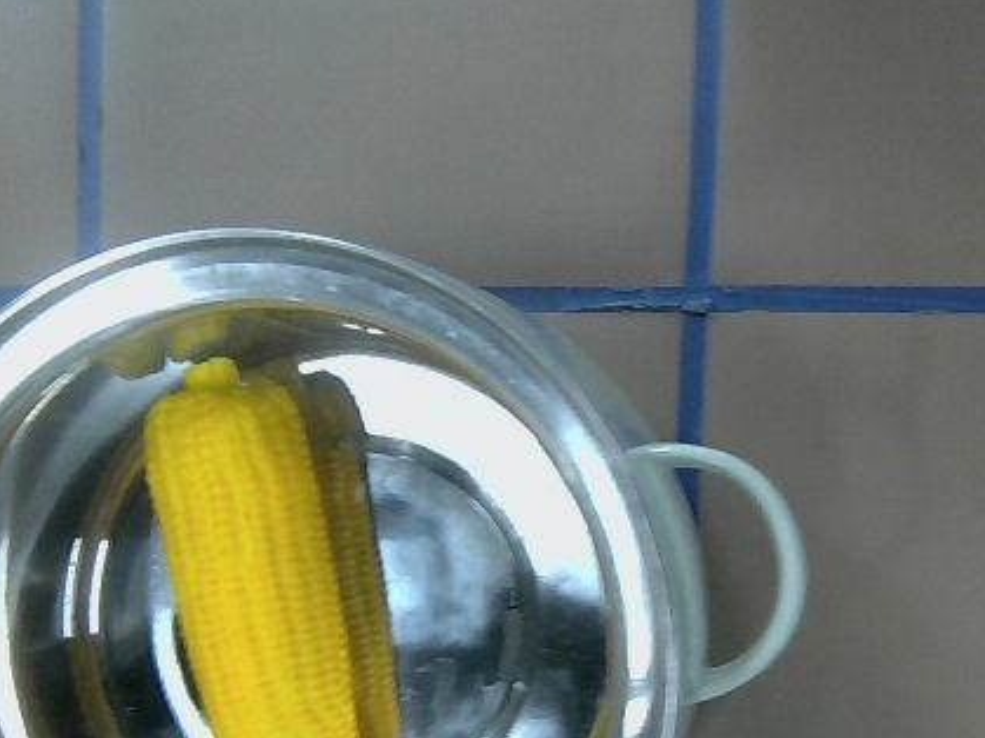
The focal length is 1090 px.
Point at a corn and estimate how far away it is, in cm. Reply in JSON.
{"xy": [285, 661], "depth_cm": 34.3}
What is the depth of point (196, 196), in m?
0.432
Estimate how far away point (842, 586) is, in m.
0.417
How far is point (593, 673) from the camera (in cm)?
37.7
